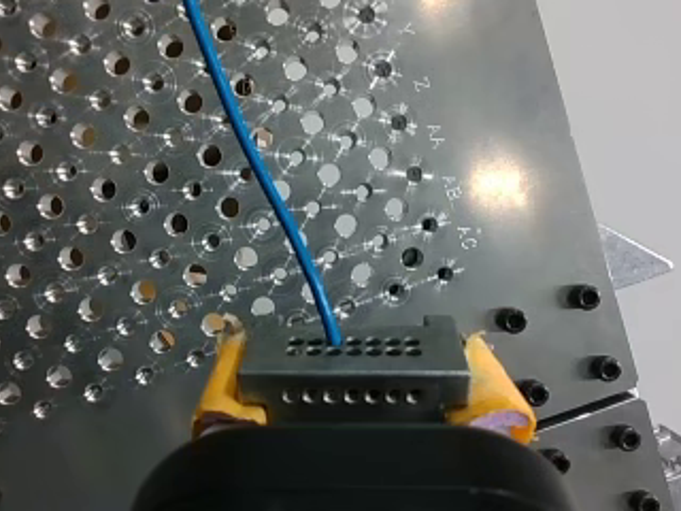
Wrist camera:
Give me the depth of pixel <333, 303>. Report lengths in centimetres.
Answer:
24.3
In this photo, does pixel <379, 145> lie less than 60 centimeters from the point the shot was taken from? Write 1 for yes and 0 for no.
Answer:
1
Tell me the distance from the viewpoint to pixel <139, 314>. Report lengths in centimetres.
Answer:
23.9
If I drew a straight line from pixel <390, 113> to pixel <475, 141>, how long would it be? Report lengths in centimetres.
Answer:
3.4
Could you work out the distance between pixel <333, 303> and pixel <139, 314>? Report lengths in centimetres.
Answer:
7.2
